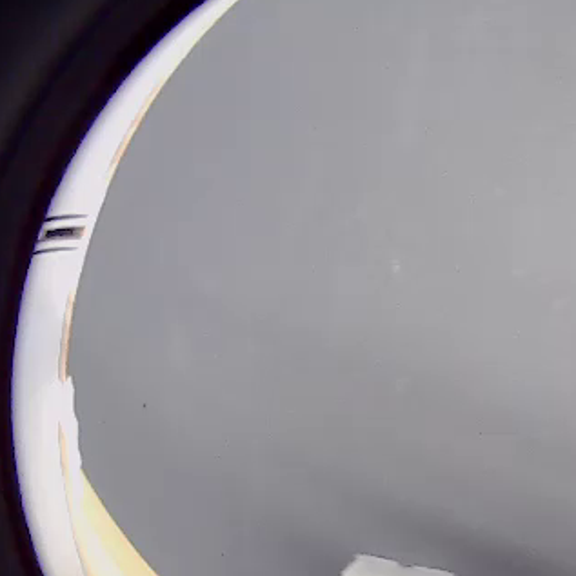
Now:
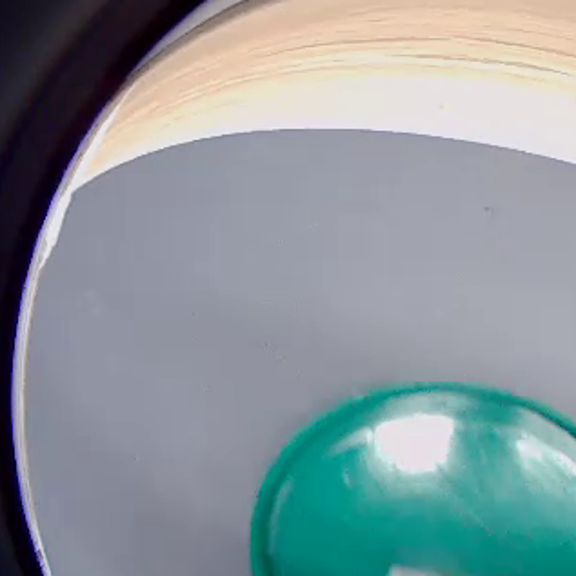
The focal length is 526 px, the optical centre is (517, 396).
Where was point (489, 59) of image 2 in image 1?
out of view
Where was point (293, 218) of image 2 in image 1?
out of view
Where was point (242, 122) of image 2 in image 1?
out of view
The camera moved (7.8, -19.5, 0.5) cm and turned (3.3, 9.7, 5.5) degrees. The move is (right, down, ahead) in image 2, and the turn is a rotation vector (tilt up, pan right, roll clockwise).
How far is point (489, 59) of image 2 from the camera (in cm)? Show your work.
In image 1: out of view, so can't triangulate
Estimated depth ≈ 9.2 cm
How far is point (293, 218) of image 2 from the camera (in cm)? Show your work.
In image 1: out of view, so can't triangulate
Estimated depth ≈ 9.3 cm
